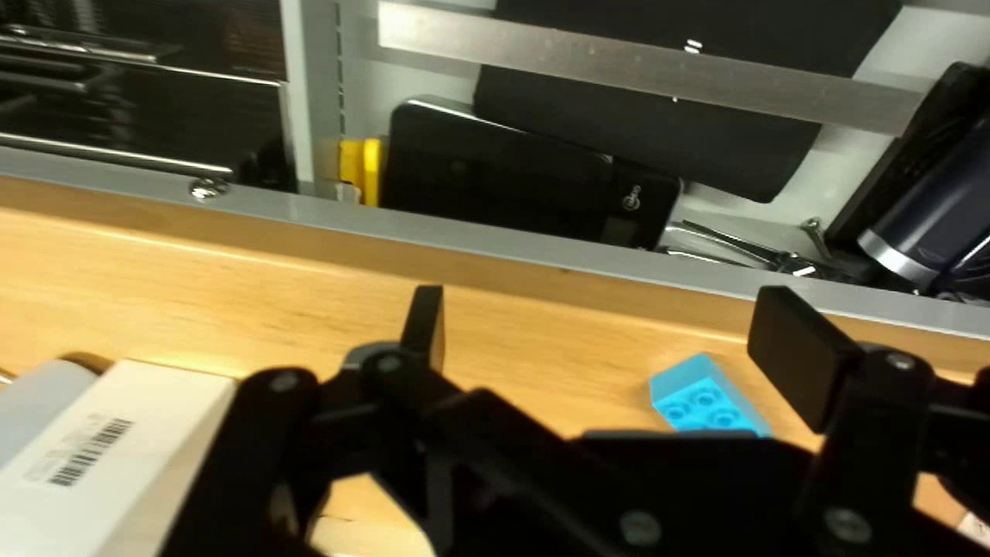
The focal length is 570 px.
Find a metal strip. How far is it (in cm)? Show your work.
Location: (747, 86)
Edge pixels: (644, 91), (652, 46)
Span in the image = sqrt((652 - 644)^2 + (91 - 46)^2) = 46 px
True span ≈ 2.7 cm
Distance = focal length * true span / span in the image = 570 * 2.7 / 46 = 33.5 cm
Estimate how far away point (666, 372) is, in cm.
31.0
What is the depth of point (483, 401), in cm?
9.4
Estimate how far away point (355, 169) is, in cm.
40.8
